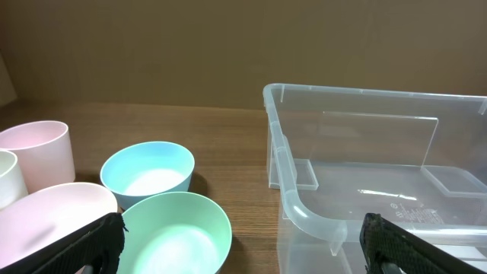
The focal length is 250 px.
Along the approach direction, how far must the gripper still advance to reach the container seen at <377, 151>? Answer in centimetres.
approx. 29.6 cm
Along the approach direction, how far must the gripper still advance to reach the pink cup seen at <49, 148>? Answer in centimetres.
approx. 19.2 cm
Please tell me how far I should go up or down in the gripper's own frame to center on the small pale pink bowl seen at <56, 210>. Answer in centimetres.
13.1 cm down
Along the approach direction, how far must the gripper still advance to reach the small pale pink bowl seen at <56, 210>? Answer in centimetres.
approx. 14.9 cm
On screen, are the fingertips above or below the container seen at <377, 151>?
below
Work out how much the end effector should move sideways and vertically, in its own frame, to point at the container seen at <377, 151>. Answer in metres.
0.228 m right, then 0.134 m down
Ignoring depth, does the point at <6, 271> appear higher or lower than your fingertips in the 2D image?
lower
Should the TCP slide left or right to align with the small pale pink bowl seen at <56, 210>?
left
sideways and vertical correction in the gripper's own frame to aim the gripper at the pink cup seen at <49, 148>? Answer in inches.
9.4 in left, then 2.9 in down
